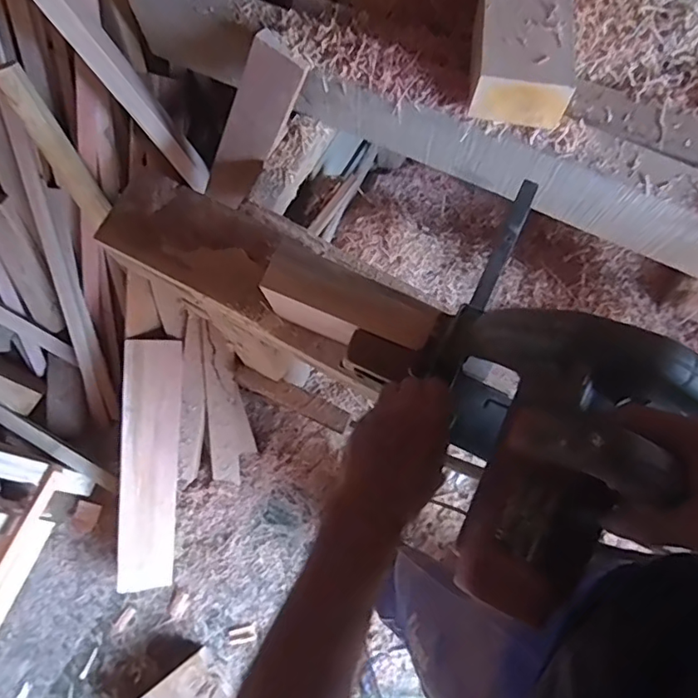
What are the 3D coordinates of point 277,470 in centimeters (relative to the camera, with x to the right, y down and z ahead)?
(-16.4, 28.1, 125.5)

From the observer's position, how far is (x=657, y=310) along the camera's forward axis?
3.991 ft

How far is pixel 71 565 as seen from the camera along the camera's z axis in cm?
120.7

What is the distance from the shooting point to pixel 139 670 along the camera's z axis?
1.149 m

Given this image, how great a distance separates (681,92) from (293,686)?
813mm

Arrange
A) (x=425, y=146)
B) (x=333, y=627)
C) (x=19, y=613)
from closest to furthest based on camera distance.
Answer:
(x=333, y=627), (x=425, y=146), (x=19, y=613)

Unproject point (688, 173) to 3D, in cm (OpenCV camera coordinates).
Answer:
(42.6, -22.1, 68.4)

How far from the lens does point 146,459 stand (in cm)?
111.6

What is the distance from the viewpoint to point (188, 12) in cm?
75.2

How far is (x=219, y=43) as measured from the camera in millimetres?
765

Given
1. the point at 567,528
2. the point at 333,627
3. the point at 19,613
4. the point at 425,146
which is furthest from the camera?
the point at 19,613

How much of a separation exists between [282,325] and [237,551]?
0.758 metres

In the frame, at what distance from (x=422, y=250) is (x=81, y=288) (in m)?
0.736

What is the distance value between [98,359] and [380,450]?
37.36 inches

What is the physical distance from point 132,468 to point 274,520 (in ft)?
1.103

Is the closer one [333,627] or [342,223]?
[333,627]

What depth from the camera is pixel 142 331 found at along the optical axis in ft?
3.550

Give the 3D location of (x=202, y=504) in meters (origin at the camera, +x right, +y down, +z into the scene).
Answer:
(-0.333, 0.353, 1.235)

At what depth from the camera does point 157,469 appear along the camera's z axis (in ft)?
3.714

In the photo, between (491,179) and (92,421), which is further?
(92,421)

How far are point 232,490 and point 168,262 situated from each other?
72.5cm

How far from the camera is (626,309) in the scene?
3.885ft

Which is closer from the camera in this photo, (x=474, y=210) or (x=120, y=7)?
(x=120, y=7)
